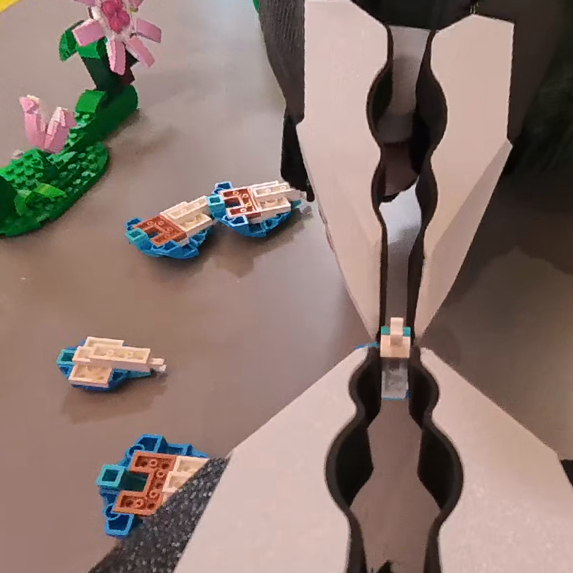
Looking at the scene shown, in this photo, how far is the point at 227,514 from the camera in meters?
0.08

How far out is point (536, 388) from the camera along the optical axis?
201mm

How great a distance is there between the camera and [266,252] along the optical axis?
0.972 ft

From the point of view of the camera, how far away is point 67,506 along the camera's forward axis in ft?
0.70

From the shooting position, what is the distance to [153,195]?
35.4 centimetres

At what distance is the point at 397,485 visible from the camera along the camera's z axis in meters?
0.18

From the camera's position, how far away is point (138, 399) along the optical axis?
0.24 metres

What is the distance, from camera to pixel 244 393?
0.23 meters
